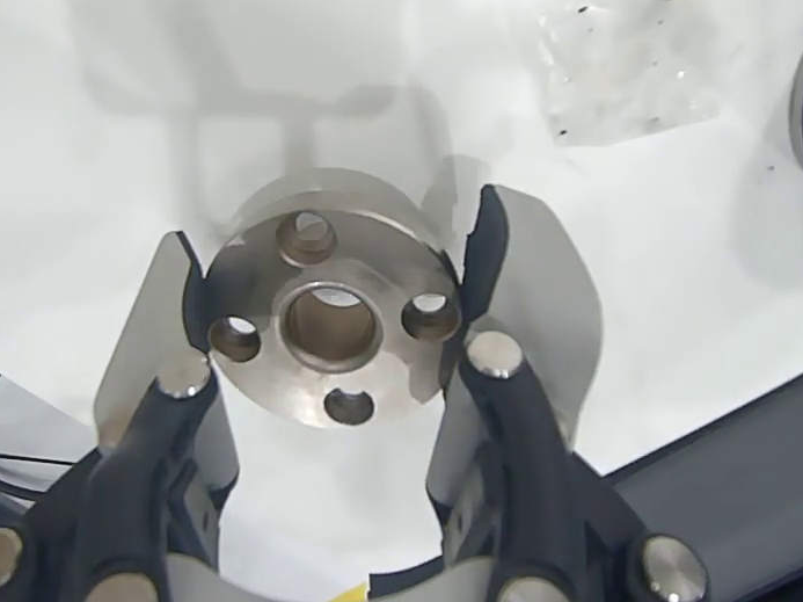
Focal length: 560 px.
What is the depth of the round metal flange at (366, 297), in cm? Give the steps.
Real size ~ 5.1 cm
Endpoints: (210, 301), (458, 296)
Apparent size = sqrt((458 - 210)**2 + (301 - 296)**2) = 248 px
Depth = focal length * real size / apparent size = 560 * 5.1 / 248 = 11.5 cm
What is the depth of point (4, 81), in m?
0.12
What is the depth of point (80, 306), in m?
0.15
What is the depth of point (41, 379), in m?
0.17
